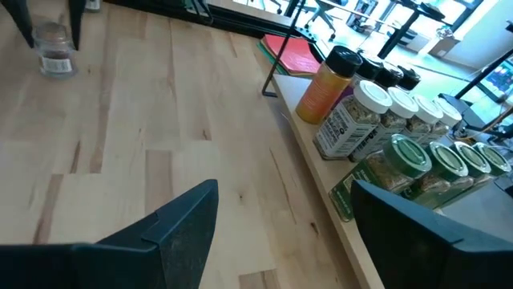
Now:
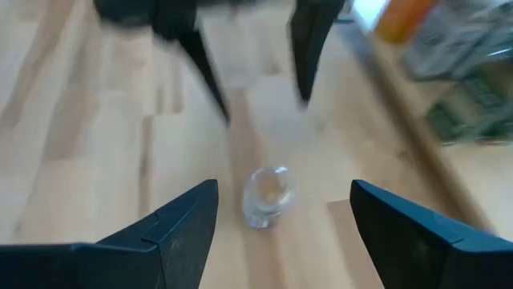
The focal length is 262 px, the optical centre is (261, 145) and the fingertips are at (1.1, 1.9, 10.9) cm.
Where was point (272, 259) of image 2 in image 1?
out of view
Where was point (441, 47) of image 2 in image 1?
[343, 137]
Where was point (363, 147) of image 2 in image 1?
[278, 216]
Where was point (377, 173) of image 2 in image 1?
[290, 243]
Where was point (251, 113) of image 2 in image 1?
[175, 177]
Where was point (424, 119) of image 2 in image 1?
[330, 195]
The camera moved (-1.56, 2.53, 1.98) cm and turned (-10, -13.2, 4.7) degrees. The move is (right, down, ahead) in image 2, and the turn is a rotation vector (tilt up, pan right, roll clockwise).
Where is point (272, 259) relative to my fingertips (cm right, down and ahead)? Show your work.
Match in image 1: out of view, so can't triangulate
Estimated depth ≈ 22.4 cm
Right of the camera = (x - centre x) × depth / focal length = (272 - 261) × 22.4 / 262 = 0.9 cm
Down from the camera = (y - centre y) × depth / focal length = (259 - 145) × 22.4 / 262 = 9.7 cm
From the fingertips = (right, down, depth) - fingertips = (0.9, 9.7, 22.4) - (1.1, 1.9, 10.9) = (-0.2, 7.8, 11.5) cm
Would closing now pinch that exact spot? no
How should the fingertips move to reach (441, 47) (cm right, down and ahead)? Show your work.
Match in image 1: (343, 137)
Lens distortion: small
With the camera's turn undone = (343, 137) rotated by (10, 13.2, -4.7) degrees = (416, 76)
Parallax in y = 76 - 47 = 29 px
Pixels from centre = 76 - 145 = -69 px
Depth = (focal length × move down - pixels from centre × move ahead) / parallax = (262 × 2.53 - (-69) × 1.98) / 29 = (662.86 - (-136.62)) / 29 = 799.48 / 29 = 27.6 cm
Right of the camera ≈ 19.2 cm
Down from the camera ≈ -10.5 cm
From the fingertips = (right, down, depth) - fingertips = (19.2, -10.5, 27.6) - (1.1, 1.9, 10.9) = (18.1, -12.4, 16.7) cm
Would closing now pinch that exact spot? no
